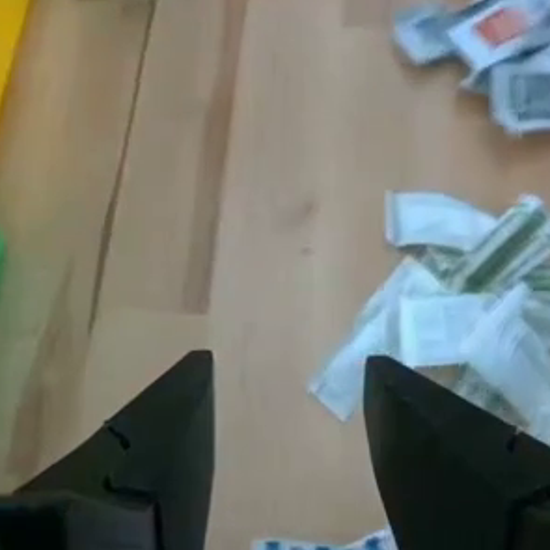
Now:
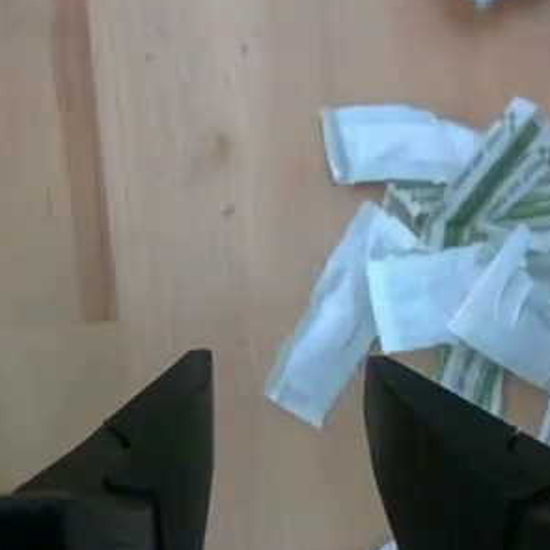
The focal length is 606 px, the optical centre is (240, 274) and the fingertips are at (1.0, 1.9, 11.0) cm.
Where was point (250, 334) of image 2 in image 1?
[304, 341]
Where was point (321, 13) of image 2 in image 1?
[397, 130]
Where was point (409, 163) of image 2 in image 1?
[445, 234]
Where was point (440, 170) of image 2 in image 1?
[467, 242]
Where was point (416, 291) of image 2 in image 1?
[434, 321]
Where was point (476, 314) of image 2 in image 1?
[479, 344]
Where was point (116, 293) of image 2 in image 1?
[210, 295]
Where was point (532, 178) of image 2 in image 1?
[539, 256]
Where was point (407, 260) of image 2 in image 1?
[431, 299]
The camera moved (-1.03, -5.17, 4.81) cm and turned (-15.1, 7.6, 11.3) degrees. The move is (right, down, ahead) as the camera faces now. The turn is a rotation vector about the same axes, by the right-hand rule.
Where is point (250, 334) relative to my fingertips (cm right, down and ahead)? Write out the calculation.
In image 1: (304, 341)
Lens distortion: small
With the camera's turn undone = (304, 341) rotated by (15.1, -7.6, -11.3) degrees = (220, 175)
Shift in y = 175 − 334 = -159 px
Pixels from centre = 175 − 274 = -99 px
Depth = (focal length × move down − pixels from centre × move ahead) ÷ shift = (606 × (-5.17) − (-99) × 4.81) ÷ (-159) = (-3133.02 − (-476.19)) ÷ (-159) = -2656.83 ÷ (-159) = 16.7 cm
Right of the camera = (x − centre x) × depth ÷ focal length = (250 − 240) × 16.7 ÷ 606 = 0.3 cm
Down from the camera = (y − centre y) × depth ÷ focal length = (334 − 274) × 16.7 ÷ 606 = 1.7 cm
From the fingertips = (right, down, depth) − fingertips = (0.3, 1.7, 16.7) − (1.0, 1.9, 11.0) = (-0.7, -0.2, 5.7) cm
Between the fingers? no
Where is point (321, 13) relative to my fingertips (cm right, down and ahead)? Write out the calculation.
In image 1: (397, 130)
Lens distortion: small
With the camera's turn undone = (397, 130) rotated by (15.1, -7.6, -11.3) degrees = (276, -72)
Shift in y = -72 − 13 = -85 px
Pixels from centre = -72 − 274 = -346 px
Depth = (focal length × move down − pixels from centre × move ahead) ÷ shift = (606 × (-5.17) − (-346) × 4.81) ÷ (-85) = (-3133.02 − (-1664.26)) ÷ (-85) = -1468.76 ÷ (-85) = 17.3 cm
Right of the camera = (x − centre x) × depth ÷ focal length = (321 − 240) × 17.3 ÷ 606 = 2.3 cm
Down from the camera = (y − centre y) × depth ÷ focal length = (13 − 274) × 17.3 ÷ 606 = -7.5 cm
From the fingertips = (right, down, depth) − fingertips = (2.3, -7.5, 17.3) − (1.0, 1.9, 11.0) = (1.3, -9.4, 6.3) cm
Between the fingers? no
